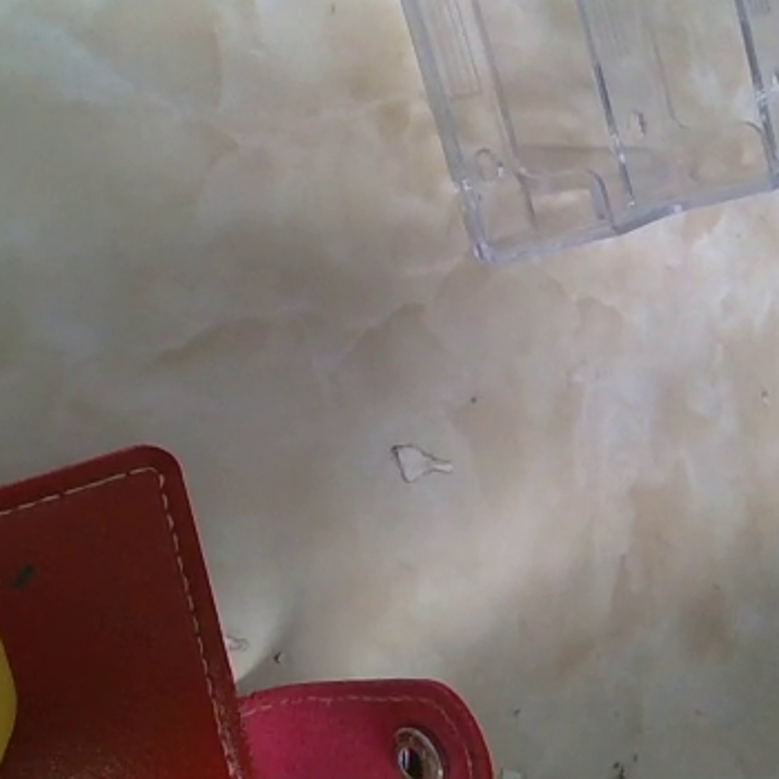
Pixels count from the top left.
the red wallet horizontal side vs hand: left
